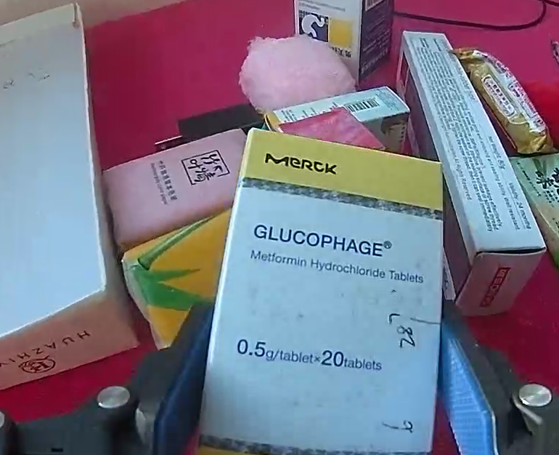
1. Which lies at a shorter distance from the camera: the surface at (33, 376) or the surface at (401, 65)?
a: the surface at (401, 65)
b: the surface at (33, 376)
b: the surface at (33, 376)
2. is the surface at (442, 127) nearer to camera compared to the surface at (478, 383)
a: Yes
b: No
b: No
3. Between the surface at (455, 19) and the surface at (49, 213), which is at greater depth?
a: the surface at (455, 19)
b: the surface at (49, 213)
a: the surface at (455, 19)
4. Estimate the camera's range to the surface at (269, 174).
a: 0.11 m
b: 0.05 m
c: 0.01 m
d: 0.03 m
a: 0.11 m
